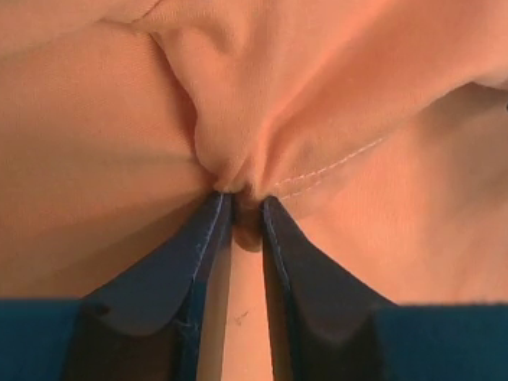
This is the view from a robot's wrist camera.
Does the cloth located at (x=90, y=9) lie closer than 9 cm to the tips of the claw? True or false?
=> True
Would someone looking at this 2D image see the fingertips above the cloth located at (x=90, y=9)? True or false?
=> False
